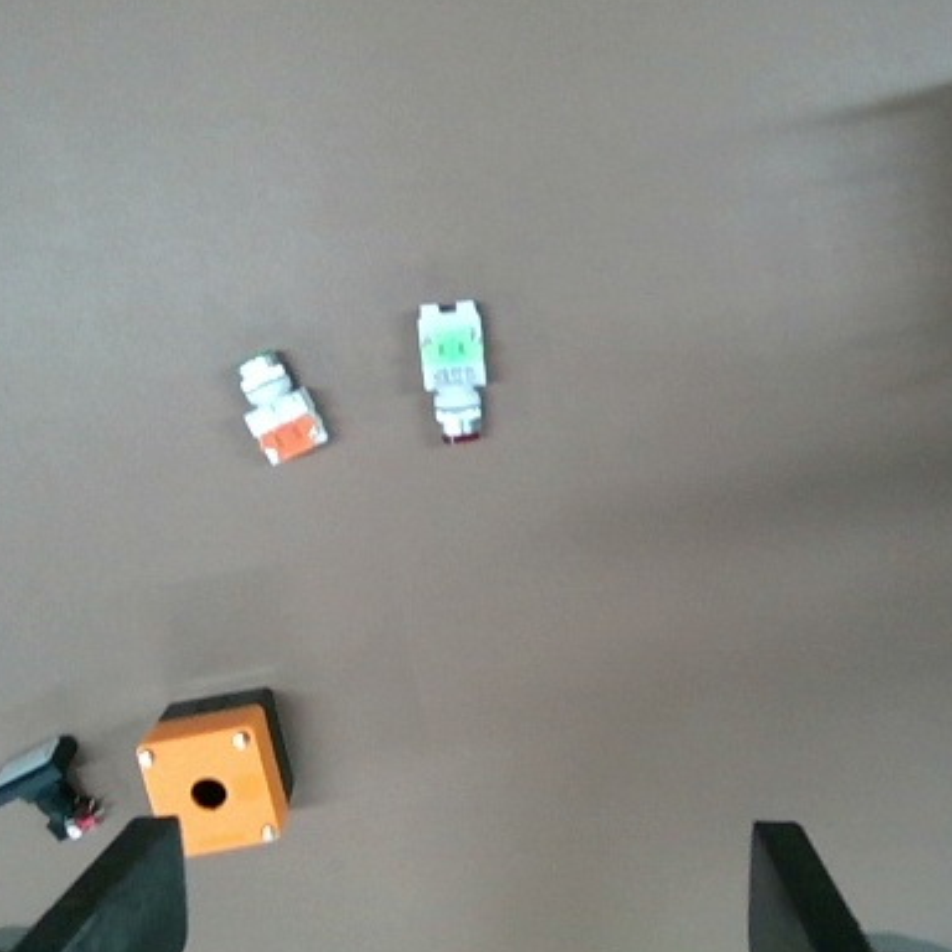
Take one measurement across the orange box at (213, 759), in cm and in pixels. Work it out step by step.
True size: about 9.4 cm
Opposite edges: (202, 701), (230, 850)
Size in the image = sqrt((230 - 202)^2 + (850 - 701)^2) = 152 px
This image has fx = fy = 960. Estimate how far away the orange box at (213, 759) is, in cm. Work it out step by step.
Distance from the camera = focal length * true size / size in the image = 960 * 9.4 / 152 = 59.4 cm
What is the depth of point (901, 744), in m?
0.680
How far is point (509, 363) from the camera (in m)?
0.599
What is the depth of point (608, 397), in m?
0.609
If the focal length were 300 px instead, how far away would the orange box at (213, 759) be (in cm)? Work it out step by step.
Distance from the camera = focal length * true size / size in the image = 300 * 9.4 / 152 = 18.6 cm
